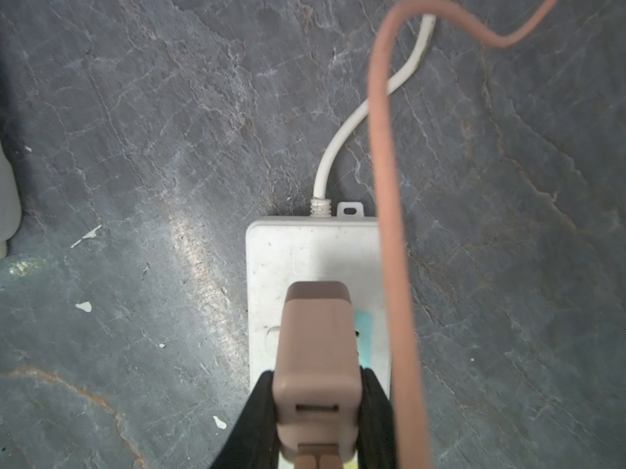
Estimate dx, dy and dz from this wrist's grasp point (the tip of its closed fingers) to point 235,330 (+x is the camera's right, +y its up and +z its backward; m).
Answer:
(-0.051, -0.009, -0.080)

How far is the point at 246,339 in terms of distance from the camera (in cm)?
17.5

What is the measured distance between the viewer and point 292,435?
0.077 meters

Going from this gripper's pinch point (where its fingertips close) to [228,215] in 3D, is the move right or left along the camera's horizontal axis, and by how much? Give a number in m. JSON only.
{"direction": "left", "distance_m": 0.052}

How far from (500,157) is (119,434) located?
306 millimetres

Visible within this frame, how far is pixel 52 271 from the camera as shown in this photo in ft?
0.568

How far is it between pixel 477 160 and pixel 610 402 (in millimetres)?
176

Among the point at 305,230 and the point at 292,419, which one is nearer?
the point at 292,419

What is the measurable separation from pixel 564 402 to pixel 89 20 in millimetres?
368

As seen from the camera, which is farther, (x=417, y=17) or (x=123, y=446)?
(x=123, y=446)

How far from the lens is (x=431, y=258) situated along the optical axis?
6.41 inches

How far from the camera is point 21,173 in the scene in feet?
0.541

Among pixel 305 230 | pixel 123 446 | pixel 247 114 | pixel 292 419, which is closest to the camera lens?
pixel 292 419

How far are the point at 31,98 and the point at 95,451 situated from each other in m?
0.226

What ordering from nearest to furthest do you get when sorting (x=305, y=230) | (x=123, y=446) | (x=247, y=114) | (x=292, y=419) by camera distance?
(x=292, y=419)
(x=305, y=230)
(x=247, y=114)
(x=123, y=446)

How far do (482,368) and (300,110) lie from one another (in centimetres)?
19.2

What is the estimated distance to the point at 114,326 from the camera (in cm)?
17.7

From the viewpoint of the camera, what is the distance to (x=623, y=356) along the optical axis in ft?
0.549

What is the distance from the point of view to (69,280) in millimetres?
174

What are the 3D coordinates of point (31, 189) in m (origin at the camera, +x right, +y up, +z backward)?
(-0.177, 0.026, -0.166)

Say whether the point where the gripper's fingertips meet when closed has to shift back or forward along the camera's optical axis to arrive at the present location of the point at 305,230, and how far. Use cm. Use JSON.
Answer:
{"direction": "forward", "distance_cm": 3.7}

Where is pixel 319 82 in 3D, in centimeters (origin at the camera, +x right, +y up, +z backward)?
(0.4, 8.2, -15.1)

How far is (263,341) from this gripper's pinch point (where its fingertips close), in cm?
5.4

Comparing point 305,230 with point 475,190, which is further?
point 475,190

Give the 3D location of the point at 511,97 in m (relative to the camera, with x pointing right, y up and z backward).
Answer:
(0.114, 0.073, -0.149)

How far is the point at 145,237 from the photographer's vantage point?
6.60 inches

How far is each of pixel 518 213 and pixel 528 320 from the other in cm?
6.5
